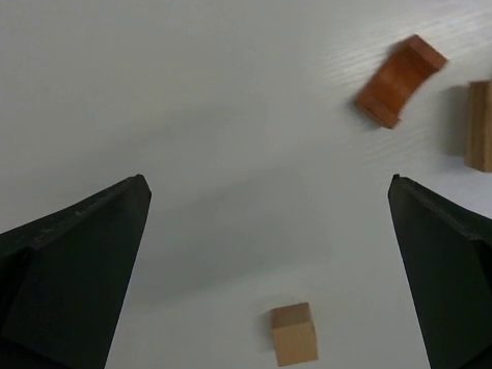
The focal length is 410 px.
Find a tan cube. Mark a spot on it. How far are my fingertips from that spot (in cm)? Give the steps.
Where the fingertips would meet: pixel (266, 186), depth: about 14.9 cm
Tan cube: pixel (294, 333), depth: about 28.6 cm
Forward = object depth - fingertip depth = 28.6 - 14.9 = 13.7 cm
Right of the fingertips: about 1.3 cm
Down from the fingertips: about 12.1 cm
Straight-line distance = sqrt(forward^2 + right^2 + down^2) = sqrt(13.7^2 + 1.3^2 + 12.1^2) = 18.3 cm
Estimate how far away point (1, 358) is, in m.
0.074
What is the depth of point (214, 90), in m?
0.298
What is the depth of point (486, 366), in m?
0.082
